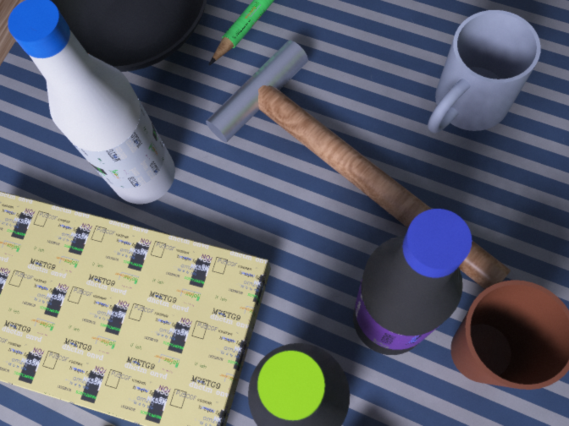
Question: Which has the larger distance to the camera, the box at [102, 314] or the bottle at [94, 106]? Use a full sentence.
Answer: Between the box at [102, 314] and the bottle at [94, 106], the one lying at greater depth is the box.

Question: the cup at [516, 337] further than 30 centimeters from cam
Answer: Yep.

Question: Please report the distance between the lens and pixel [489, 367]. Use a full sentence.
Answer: Pixel [489, 367] has a depth from the camera of 49.5 centimeters.

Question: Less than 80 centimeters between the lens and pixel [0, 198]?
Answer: Yep.

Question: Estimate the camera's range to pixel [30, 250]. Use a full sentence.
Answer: Pixel [30, 250] lies at roughly 51.8 centimeters from the camera.

